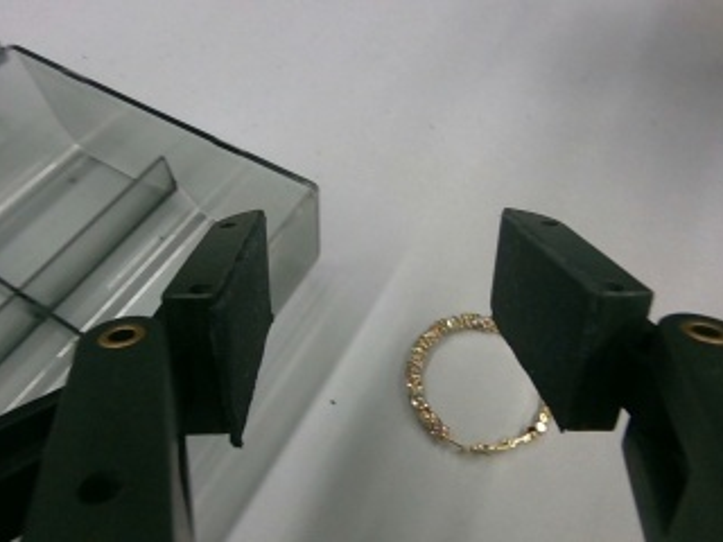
estimated depth of the spot at pixel (154,141)	154 mm
the spot at pixel (39,434) depth	68 mm
farthest of the spot at pixel (3,324) and the spot at pixel (39,35)	the spot at pixel (39,35)
the spot at pixel (254,199) distance to camera	151 mm
depth at the spot at pixel (328,495)	132 mm
